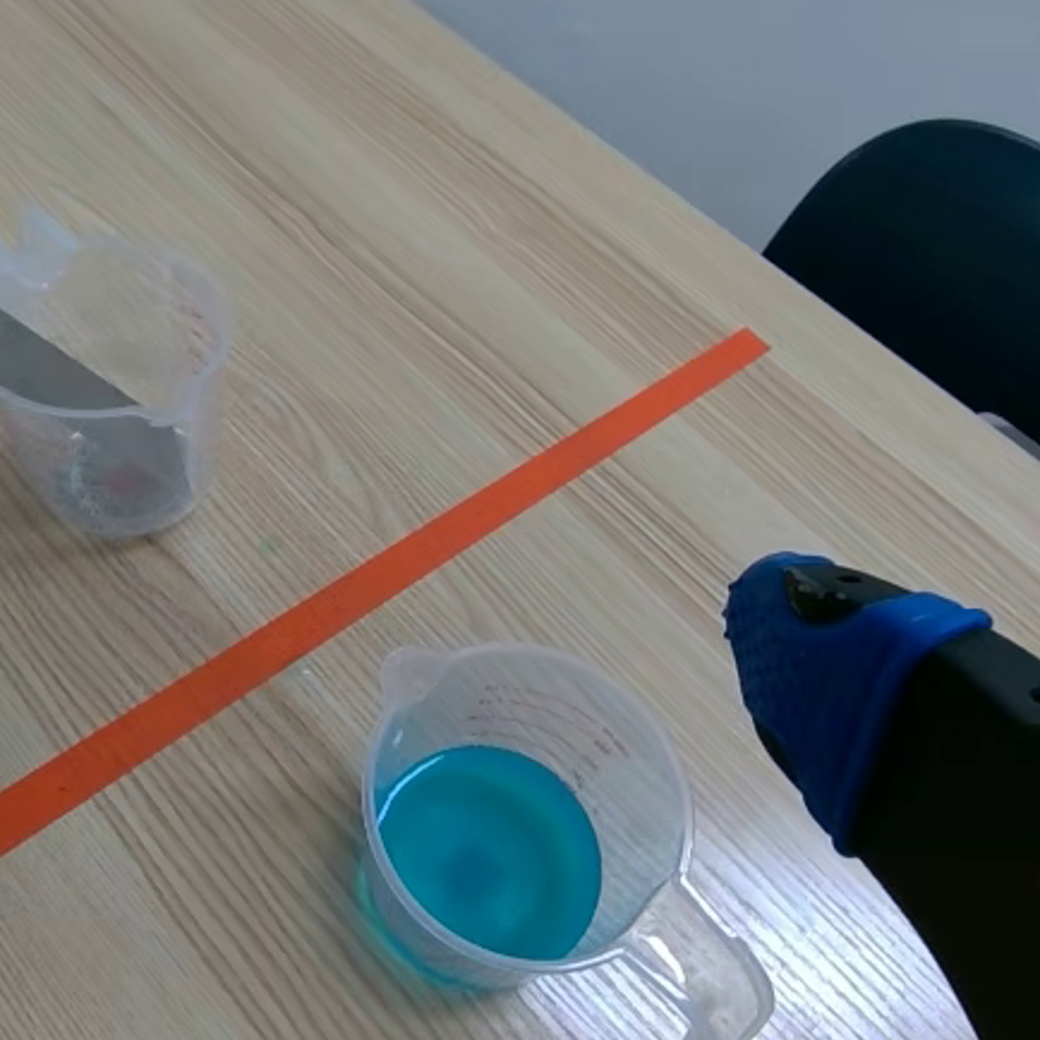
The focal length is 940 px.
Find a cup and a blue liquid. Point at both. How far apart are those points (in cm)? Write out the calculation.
Cup: pixel (142, 317), depth ≈ 39.0 cm
Blue liquid: pixel (487, 839), depth ≈ 31.8 cm
Difference in the image plane ≈ 24.1 cm
Depth difference = 39.0 − 31.8 = 7.2 cm
Straight-line distance = √(difference in the image plane² + depth difference²) = √(24.1² + 7.2²) = 25.2 cm
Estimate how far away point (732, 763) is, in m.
0.373
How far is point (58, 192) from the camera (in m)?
0.498
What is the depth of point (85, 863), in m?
0.310
